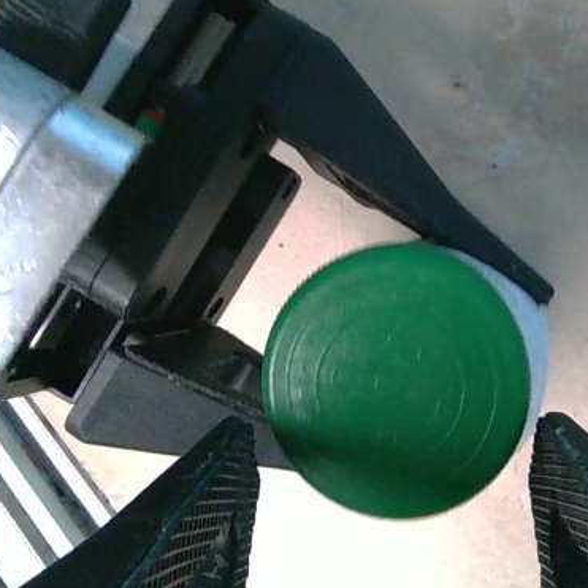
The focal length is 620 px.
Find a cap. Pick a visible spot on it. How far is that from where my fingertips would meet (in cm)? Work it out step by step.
Where the fingertips would meet: pixel (393, 447), depth ≈ 9.6 cm
Cap: pixel (398, 376), depth ≈ 9.2 cm
Forward = object depth - fingertip depth = 9.2 - 9.6 = -0.4 cm
Right of the fingertips ≈ 0.1 cm
Down from the fingertips ≈ -1.2 cm
Straight-line distance = sqrt(forward^2 + right^2 + down^2) = sqrt((-0.4)^2 + 0.1^2 + (-1.2)^2) = 1.3 cm
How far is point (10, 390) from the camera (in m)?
0.127
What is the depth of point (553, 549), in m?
0.085
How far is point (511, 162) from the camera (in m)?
0.295
